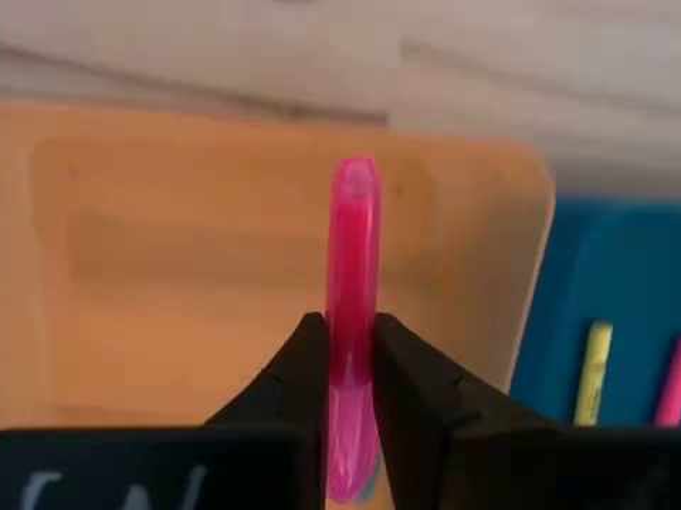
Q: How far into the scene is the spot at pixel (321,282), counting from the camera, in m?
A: Close to 0.205 meters.
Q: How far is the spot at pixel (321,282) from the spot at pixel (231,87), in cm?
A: Just about 8.9 centimeters.
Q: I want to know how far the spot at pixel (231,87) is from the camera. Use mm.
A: 175 millimeters, roughly.
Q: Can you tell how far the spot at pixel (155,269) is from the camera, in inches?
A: It's 7.5 inches away.
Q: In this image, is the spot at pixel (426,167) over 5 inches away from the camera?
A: Yes.
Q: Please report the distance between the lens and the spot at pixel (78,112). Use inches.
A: 6.6 inches.
